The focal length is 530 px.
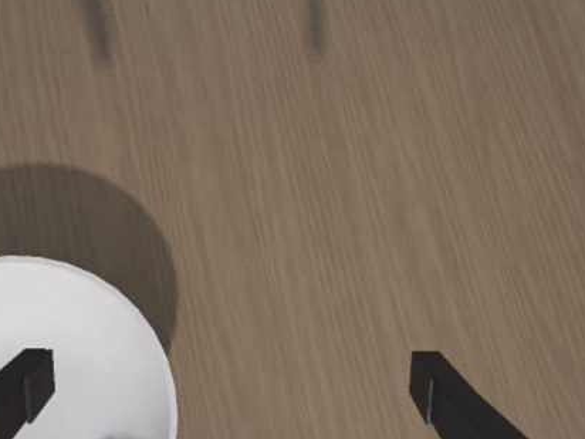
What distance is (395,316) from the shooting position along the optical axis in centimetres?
29.8

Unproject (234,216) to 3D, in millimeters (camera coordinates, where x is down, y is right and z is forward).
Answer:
(-2, -32, 298)

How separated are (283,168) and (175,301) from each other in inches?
3.81

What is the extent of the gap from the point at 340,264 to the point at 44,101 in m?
0.19

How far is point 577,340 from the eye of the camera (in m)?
0.31

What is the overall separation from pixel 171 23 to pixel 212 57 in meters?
0.03

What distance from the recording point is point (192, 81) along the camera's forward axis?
312 mm

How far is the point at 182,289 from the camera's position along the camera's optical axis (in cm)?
28.6

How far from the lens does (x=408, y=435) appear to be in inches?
11.22

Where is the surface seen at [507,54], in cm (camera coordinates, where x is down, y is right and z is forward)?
(-10.6, 13.8, 34.5)

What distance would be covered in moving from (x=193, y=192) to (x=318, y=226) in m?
0.07

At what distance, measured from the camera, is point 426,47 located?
33.8 cm

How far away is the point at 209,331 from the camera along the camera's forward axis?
28.3cm

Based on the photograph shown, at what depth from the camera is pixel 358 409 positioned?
0.933 ft

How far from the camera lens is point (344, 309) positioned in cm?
29.5

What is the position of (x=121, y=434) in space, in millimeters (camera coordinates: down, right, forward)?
(105, -84, 258)
